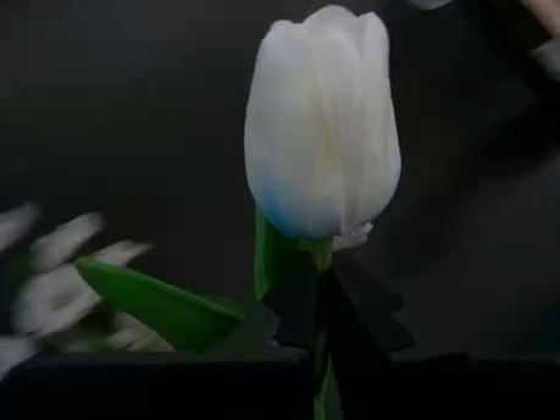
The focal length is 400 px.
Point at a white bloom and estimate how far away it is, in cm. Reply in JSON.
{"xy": [5, 226], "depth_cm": 25.7}
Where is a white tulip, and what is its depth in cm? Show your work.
Position in the image: (322, 147)
Edges: (245, 130), (393, 115)
Apparent span = sqrt((393 - 245)^2 + (130 - 115)^2) = 149 px
Physical span ≈ 3.6 cm
Distance = focal length * physical span / apparent span = 400 * 3.6 / 149 = 9.7 cm
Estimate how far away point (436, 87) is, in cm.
42.8
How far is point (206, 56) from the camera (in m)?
0.355
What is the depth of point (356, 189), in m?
0.091
